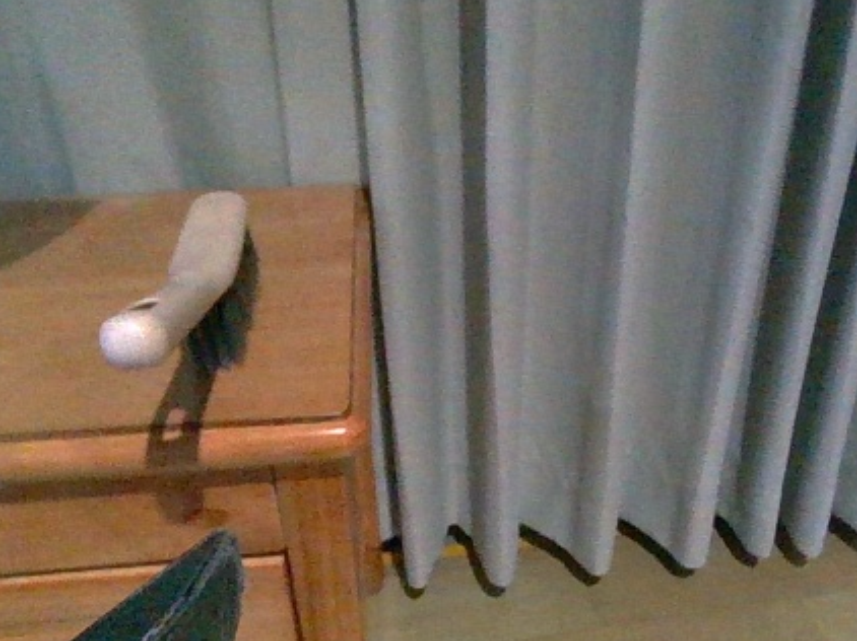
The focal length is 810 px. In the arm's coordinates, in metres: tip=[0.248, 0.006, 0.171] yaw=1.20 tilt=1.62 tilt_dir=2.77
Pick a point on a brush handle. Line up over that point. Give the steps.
Brush handle: pixel (139, 337)
Spot straight below the gripper: below the picture
Offset right in the picture ≈ -0.176 m
Offset up in the picture ≈ 0.261 m
Picture right, in the arm's axes = (cos(yaw), sin(yaw)) = (cos(1.20), sin(1.20)) = (0.362, 0.932)
Picture up, in the arm's axes = (-sin(yaw), cos(yaw)) = (-0.932, 0.362)
Move = offset right * picture right + offset up * picture up = -0.176 * (0.362, 0.932) + 0.261 * (-0.932, 0.362) = (-0.307, -0.070) m
Target = tip + move = (0.248, 0.006) + (-0.307, -0.070) = (-0.059, -0.064) m
Length of the move = sqrt((-0.307)^2 + (-0.070)^2) = 0.315 m
Lined up already (within 0.02 m)? 0.315 >= 0.02, so no
